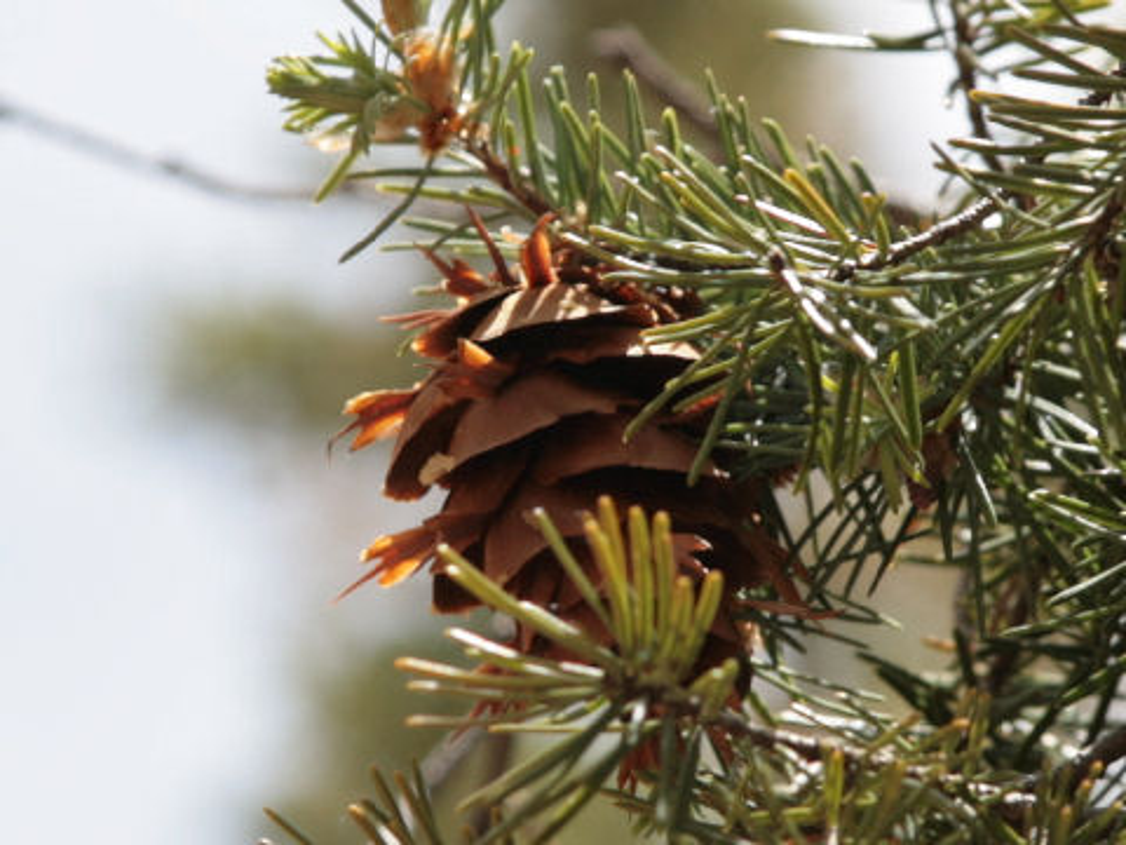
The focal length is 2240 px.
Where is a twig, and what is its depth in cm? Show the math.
Location: (923, 240)
Endpoints: (838, 280), (995, 205)
Apparent size = sqrt((995 - 838)**2 + (280 - 205)**2) = 174 px
Actual size ~ 1.7 cm
Depth = focal length * actual size / apparent size = 2240 * 1.7 / 174 = 21.9 cm
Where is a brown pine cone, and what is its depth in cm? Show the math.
Location: (554, 440)
Endpoints: (399, 318), (798, 604)
Apparent size = sqrt((798 - 399)**2 + (604 - 318)**2) = 491 px
Actual size ~ 5.2 cm
Depth = focal length * actual size / apparent size = 2240 * 5.2 / 491 = 23.7 cm
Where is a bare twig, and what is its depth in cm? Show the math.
Location: (653, 73)
Endpoints: (597, 31), (714, 125)
Apparent size = sqrt((714 - 597)**2 + (125 - 31)**2) = 150 px
Actual size ~ 2.4 cm
Depth = focal length * actual size / apparent size = 2240 * 2.4 / 150 = 35.8 cm
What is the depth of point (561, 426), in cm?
23.8
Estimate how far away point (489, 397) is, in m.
0.239
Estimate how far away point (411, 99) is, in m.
0.240
